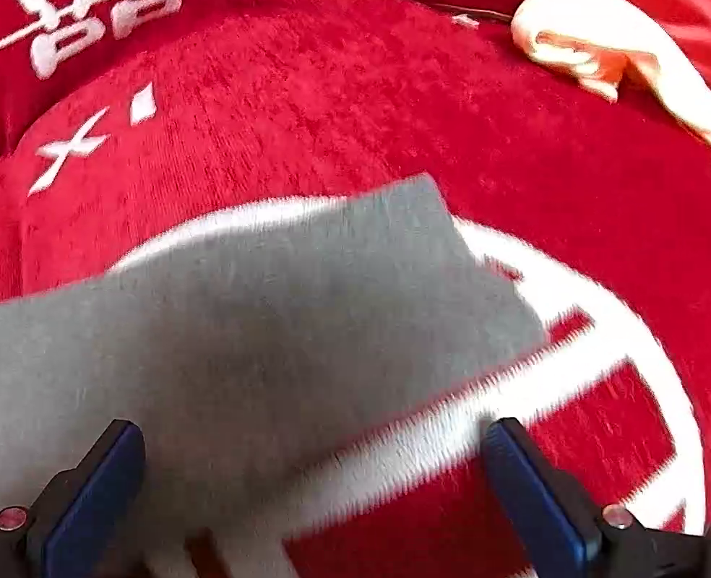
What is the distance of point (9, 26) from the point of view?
0.733ft

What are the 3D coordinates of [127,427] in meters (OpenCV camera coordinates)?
(-0.056, 0.035, 0.097)

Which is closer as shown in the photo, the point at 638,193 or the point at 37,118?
the point at 638,193

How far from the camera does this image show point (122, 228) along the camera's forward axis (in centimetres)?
18.0

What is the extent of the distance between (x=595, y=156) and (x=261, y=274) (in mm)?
159

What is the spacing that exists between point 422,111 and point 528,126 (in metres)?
0.052

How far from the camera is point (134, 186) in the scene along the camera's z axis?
0.642 feet

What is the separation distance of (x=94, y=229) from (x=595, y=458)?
0.225 meters

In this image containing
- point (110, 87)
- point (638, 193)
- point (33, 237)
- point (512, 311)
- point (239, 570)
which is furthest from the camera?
point (110, 87)

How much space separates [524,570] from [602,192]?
0.147 meters

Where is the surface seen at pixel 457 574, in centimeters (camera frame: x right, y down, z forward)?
(2.8, 7.4, 9.7)

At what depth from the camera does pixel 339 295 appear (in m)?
0.139

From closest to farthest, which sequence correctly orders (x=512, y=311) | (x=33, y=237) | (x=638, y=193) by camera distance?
(x=512, y=311), (x=638, y=193), (x=33, y=237)

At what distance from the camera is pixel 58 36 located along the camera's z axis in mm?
257

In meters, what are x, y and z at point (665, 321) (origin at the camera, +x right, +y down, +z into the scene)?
(0.113, 0.011, 0.132)

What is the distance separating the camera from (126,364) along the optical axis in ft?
0.429

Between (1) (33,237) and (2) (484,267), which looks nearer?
(2) (484,267)

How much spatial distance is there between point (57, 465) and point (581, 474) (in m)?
0.158

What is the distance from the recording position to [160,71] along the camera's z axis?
281mm

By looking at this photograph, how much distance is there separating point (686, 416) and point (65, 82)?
450mm

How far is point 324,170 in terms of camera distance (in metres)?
0.178

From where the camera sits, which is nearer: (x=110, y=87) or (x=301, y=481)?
(x=301, y=481)

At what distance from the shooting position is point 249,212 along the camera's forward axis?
167 mm
